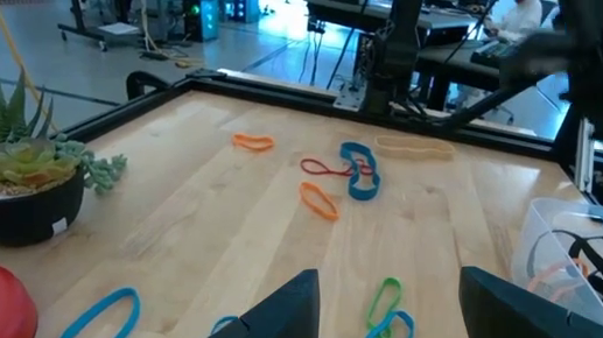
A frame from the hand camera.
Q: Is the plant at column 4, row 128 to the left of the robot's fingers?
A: yep
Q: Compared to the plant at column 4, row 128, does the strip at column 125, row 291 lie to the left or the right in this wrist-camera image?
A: right
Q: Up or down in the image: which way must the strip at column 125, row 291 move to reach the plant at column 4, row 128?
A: up
